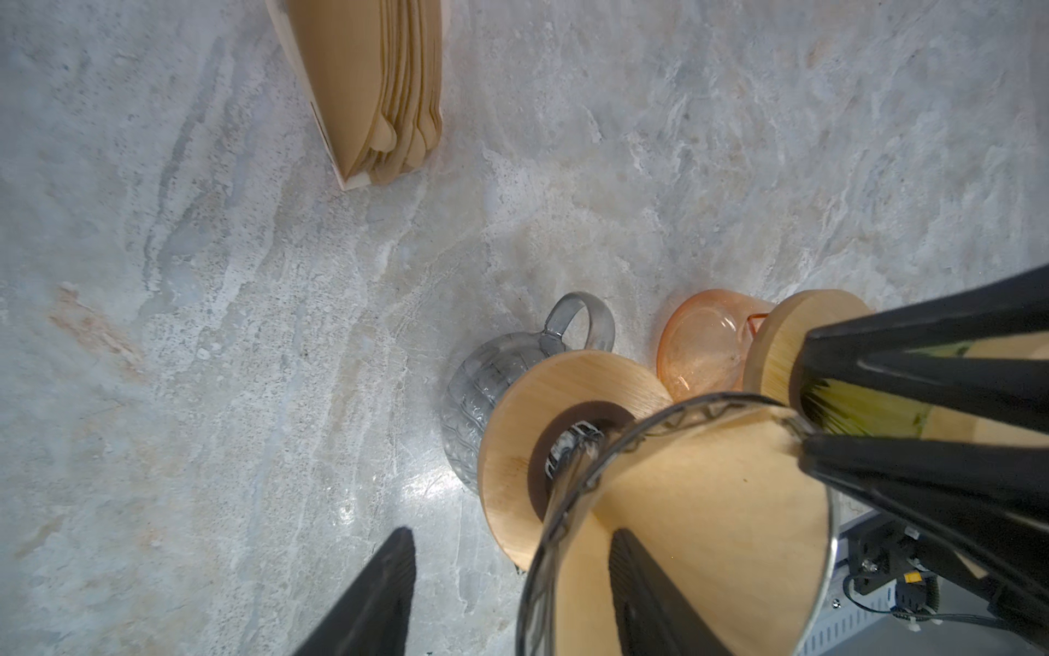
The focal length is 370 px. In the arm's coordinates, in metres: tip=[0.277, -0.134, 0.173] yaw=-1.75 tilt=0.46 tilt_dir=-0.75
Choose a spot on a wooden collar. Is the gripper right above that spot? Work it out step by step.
Wooden collar: pixel (511, 425)
Spot straight below the gripper: (512, 548)
Gap right in the image ≈ 0.015 m
Gap up in the image ≈ 0.011 m
Image right, in the arm's axes = (cos(yaw), sin(yaw)) = (cos(-1.75), sin(-1.75)) = (-0.178, -0.984)
Image up, in the arm's axes = (-sin(yaw), cos(yaw)) = (0.984, -0.178)
Move = gap right × image right + gap up × image up = 0.015 × (-0.178, -0.984) + 0.011 × (0.984, -0.178) = (0.008, -0.017) m
Goal = tip + move = (0.277, -0.134) + (0.008, -0.017) = (0.285, -0.151) m
Distance to move = √(0.008² + (-0.017)²) = 0.019 m
Lined up (within 0.02 m)? 0.019 < 0.02, so yes
